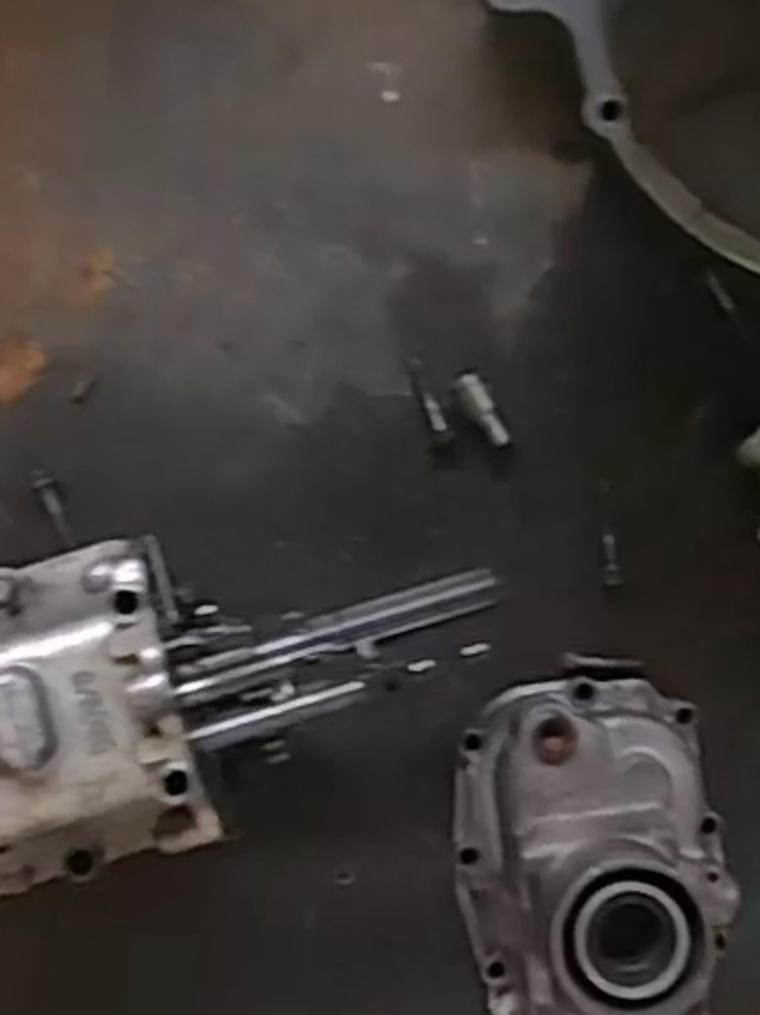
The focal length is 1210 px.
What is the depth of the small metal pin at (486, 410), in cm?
62.3
